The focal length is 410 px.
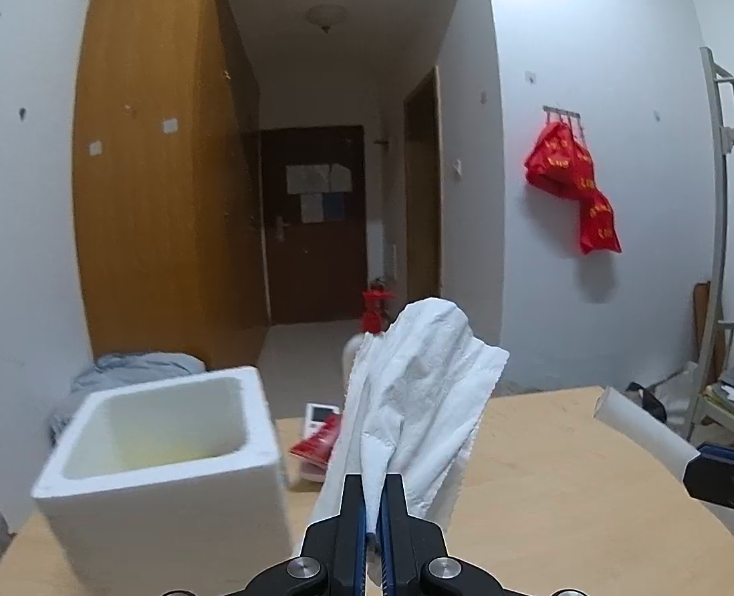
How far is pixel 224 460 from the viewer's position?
0.225 meters

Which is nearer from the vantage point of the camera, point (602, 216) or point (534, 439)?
point (534, 439)

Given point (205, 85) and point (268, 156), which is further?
point (268, 156)

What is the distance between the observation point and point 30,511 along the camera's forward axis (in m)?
0.898

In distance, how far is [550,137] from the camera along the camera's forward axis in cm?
156.4

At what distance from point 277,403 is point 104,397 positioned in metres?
2.180

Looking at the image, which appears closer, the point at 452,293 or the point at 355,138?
the point at 452,293

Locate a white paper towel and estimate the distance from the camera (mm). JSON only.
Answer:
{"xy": [420, 397], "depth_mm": 146}

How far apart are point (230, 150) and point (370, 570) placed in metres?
2.716

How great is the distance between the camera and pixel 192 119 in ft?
4.964

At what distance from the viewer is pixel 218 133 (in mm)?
2044

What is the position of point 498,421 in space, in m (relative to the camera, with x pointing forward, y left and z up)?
(0.587, -0.203, -0.184)

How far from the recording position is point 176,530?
20.8 centimetres

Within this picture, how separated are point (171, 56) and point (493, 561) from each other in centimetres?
199.7

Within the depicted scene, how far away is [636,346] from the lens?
188.8 cm

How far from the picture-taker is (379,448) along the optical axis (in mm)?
124

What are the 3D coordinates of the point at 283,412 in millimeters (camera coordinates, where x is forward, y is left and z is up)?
(2296, 488, -657)

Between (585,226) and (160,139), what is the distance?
1.875 m

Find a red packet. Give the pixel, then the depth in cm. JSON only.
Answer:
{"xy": [315, 447], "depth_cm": 43.9}

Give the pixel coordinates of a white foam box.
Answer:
[167,457]
